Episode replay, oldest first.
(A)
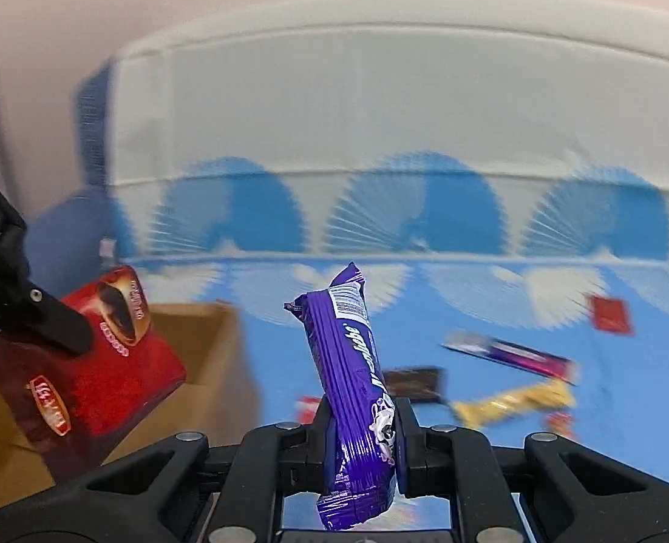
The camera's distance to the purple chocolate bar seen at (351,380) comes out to 13.2 cm.
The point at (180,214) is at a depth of 71.0 cm.
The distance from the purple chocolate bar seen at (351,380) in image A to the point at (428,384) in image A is 35.4 cm.
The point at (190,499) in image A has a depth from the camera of 7.5 cm.
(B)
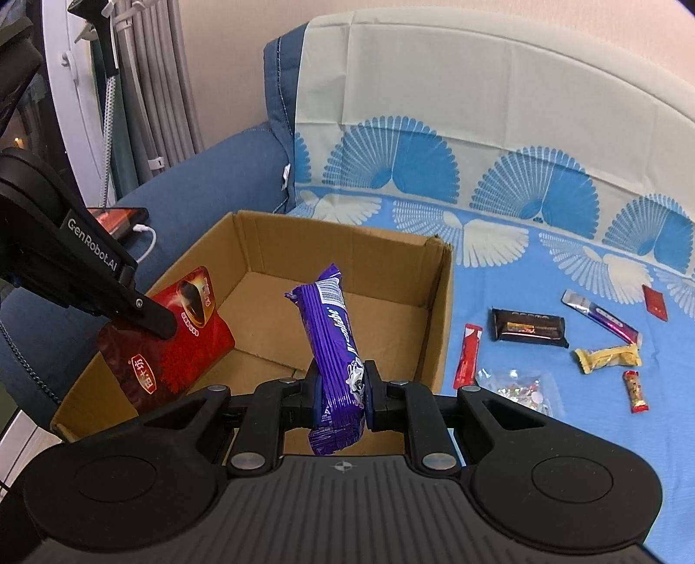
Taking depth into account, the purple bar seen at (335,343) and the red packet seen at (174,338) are 12.5 cm apart.
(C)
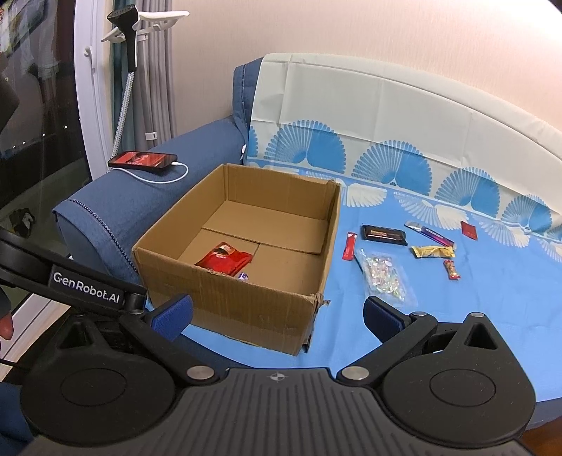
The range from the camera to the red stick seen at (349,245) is 59.1 cm.
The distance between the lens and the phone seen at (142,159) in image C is 50.9 cm.
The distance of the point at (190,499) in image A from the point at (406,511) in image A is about 32.1 cm.
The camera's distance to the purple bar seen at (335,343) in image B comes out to 13.5 cm.
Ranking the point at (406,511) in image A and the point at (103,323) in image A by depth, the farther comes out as the point at (406,511) in image A.
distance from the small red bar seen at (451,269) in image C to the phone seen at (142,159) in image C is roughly 75.0 cm
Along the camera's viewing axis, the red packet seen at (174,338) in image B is 19.4 cm out.
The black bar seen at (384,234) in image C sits 61.3 cm from the camera.
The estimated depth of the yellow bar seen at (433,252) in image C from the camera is 56.2 cm.
